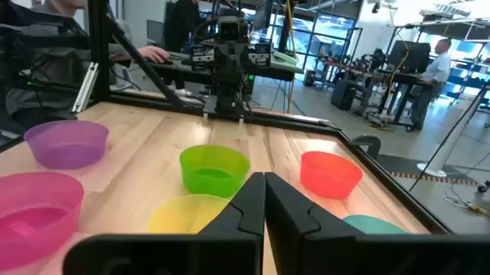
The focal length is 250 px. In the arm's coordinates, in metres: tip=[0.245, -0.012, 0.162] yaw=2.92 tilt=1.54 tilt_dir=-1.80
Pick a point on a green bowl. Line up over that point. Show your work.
Green bowl: at (213, 169)
Spot straight below the gripper: below the picture
Error right in the picture ≈ -0.034 m
Error up in the picture ≈ 0.324 m
Picture right, in the arm's axes = (cos(yaw), sin(yaw)) = (cos(2.92), sin(2.92)) = (-0.976, 0.220)
Picture up, in the arm's axes = (-sin(yaw), cos(yaw)) = (-0.220, -0.976)
Move = error right × picture right + error up × picture up = -0.034 × (-0.976, 0.220) + 0.324 × (-0.220, -0.976) = (-0.038, -0.324) m
Target = tip + move = (0.245, -0.012) + (-0.038, -0.324) = (0.207, -0.336) m
Length of the move = √((-0.038)² + (-0.324)²) = 0.326 m
Already lined up (within 0.02 m)? 0.326 ≥ 0.02, so no
